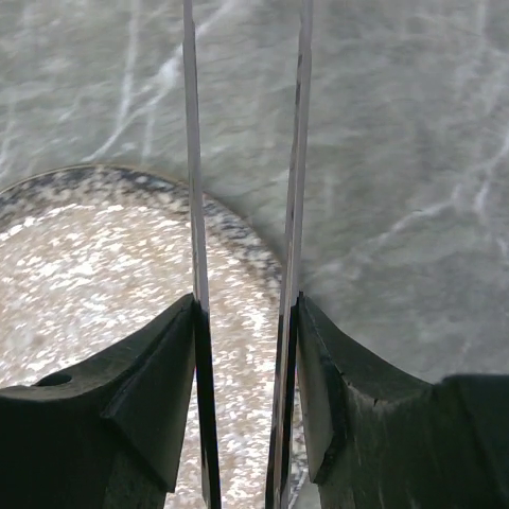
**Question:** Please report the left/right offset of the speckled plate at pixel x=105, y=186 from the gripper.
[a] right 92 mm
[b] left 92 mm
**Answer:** b

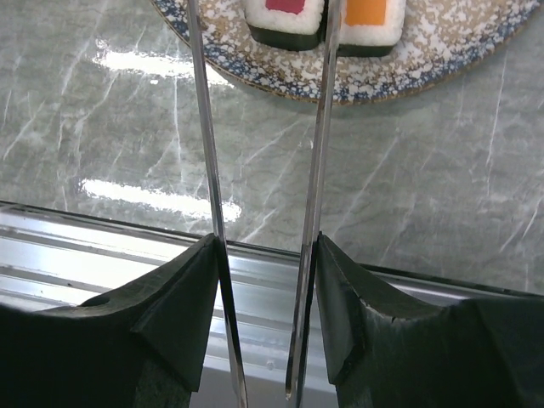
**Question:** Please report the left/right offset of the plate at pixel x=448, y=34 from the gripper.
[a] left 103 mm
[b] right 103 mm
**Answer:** b

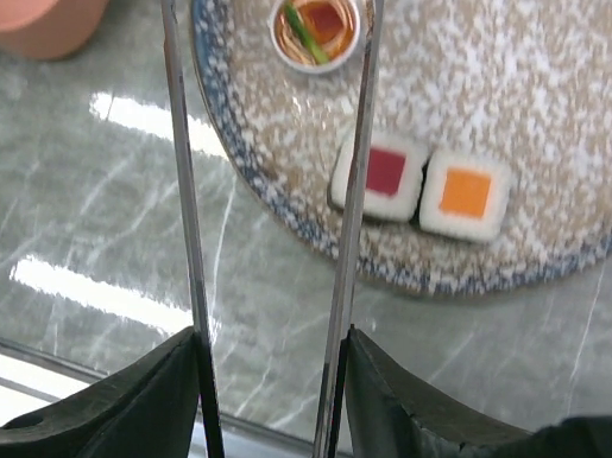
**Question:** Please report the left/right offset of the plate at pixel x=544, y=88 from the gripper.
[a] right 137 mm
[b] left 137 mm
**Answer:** a

